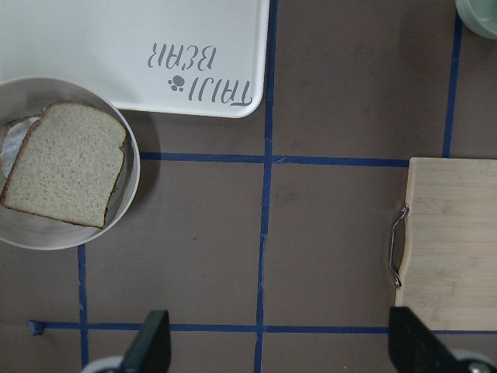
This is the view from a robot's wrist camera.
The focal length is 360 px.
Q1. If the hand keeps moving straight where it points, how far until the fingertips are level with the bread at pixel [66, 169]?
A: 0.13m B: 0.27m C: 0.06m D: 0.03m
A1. B: 0.27m

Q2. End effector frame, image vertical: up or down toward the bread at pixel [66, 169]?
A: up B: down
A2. A: up

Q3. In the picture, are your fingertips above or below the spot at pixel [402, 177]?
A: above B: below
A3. B: below

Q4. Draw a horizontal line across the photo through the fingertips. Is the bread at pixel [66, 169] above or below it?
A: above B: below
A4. A: above

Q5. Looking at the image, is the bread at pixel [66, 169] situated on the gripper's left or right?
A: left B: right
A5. A: left

